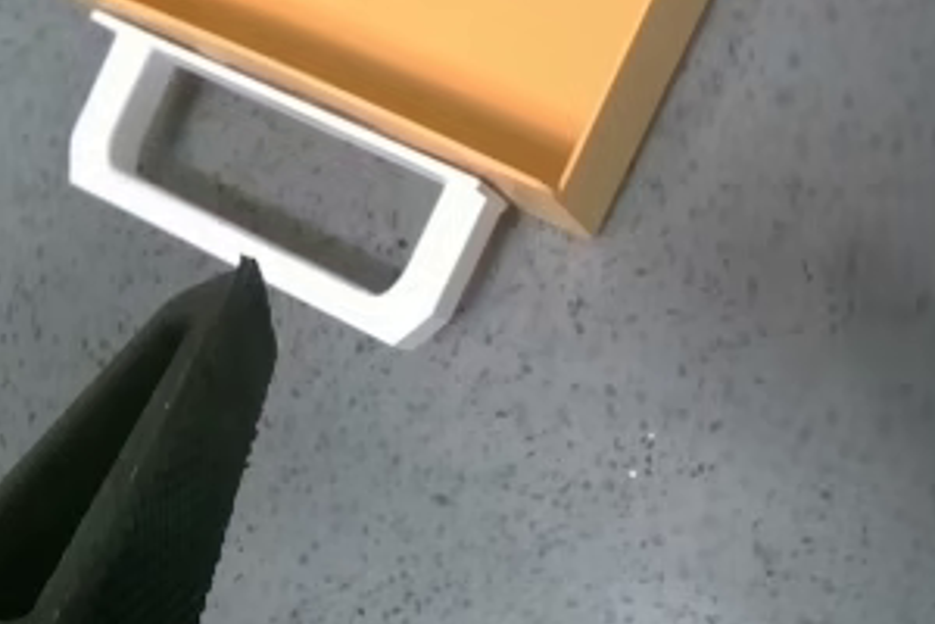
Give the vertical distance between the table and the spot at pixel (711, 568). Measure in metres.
0.000
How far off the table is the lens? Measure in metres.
0.325
